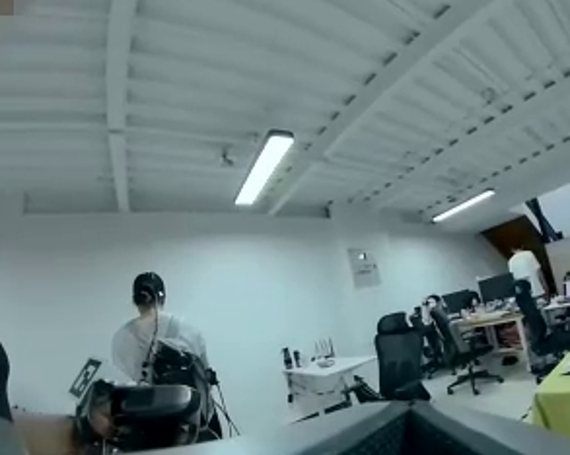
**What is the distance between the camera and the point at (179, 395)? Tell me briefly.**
Close to 0.28 m.

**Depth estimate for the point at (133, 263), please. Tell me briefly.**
3.25 m from the camera.

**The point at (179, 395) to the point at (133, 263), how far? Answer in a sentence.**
The distance is about 3.34 m.

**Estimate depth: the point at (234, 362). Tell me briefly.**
About 3.15 m.

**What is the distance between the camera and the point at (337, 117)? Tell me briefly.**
About 2.51 m from the camera.

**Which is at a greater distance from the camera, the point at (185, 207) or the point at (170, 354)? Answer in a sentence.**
The point at (185, 207) is further away.

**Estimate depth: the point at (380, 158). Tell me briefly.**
Roughly 3.29 m.

